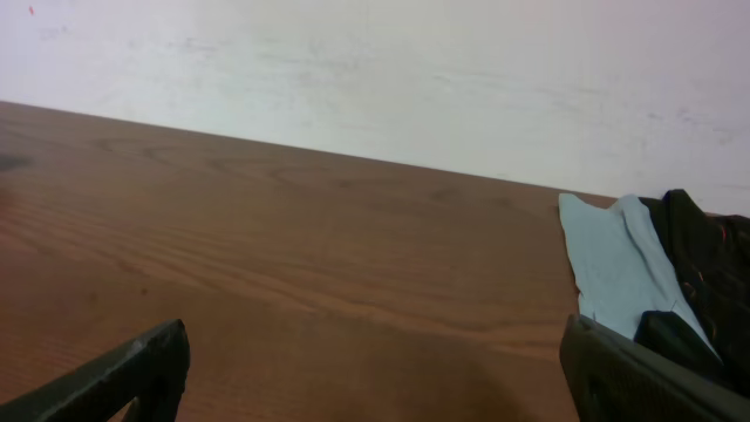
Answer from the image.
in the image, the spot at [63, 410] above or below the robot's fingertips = below
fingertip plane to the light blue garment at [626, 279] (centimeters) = 26.5
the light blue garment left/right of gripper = right
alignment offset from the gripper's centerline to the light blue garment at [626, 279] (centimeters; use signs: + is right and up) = 27.0, -16.4
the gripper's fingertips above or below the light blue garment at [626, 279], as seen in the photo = below
